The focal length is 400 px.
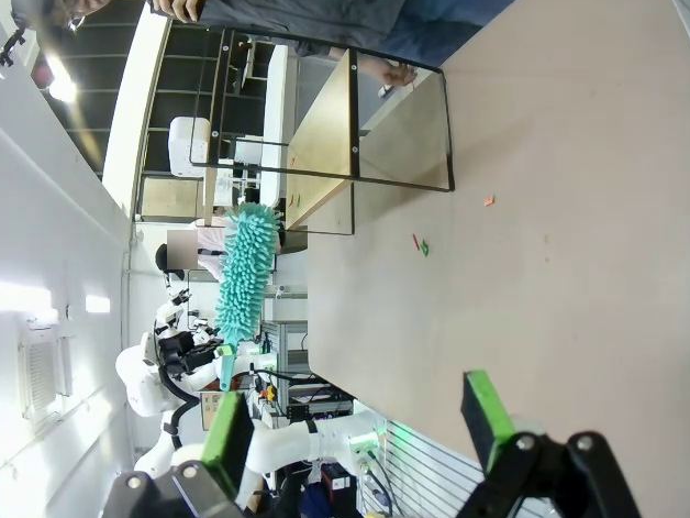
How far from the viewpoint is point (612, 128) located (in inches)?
11.71

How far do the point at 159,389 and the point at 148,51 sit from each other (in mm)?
6382

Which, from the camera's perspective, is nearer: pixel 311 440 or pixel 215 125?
pixel 215 125

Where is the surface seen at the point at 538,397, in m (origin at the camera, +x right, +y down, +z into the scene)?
(0.213, 0.151, 0.378)

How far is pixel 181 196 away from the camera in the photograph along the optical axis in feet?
19.804

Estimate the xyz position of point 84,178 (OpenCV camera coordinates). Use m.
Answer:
(-2.636, -0.826, 3.334)

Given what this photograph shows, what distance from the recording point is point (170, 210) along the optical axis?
595.4 centimetres

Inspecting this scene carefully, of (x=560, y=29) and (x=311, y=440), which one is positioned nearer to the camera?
(x=560, y=29)

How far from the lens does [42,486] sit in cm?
196.3

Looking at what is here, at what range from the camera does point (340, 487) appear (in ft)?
6.958

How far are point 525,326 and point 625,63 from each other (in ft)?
0.987

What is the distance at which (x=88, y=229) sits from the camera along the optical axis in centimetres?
364.1

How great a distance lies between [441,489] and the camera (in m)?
0.757

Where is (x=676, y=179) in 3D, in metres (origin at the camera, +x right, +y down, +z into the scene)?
(0.271, -0.067, 0.237)

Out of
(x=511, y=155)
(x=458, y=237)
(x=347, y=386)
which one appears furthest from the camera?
(x=347, y=386)

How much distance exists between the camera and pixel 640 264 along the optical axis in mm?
275

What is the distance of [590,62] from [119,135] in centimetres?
632.1

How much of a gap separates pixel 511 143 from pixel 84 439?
14.299 feet

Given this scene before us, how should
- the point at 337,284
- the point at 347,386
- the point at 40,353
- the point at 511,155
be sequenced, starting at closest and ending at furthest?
the point at 511,155 → the point at 347,386 → the point at 337,284 → the point at 40,353

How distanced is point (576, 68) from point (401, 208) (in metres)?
0.409

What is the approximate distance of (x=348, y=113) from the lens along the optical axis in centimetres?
50.2

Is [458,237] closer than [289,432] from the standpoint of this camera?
Yes

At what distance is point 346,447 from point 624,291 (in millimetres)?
904
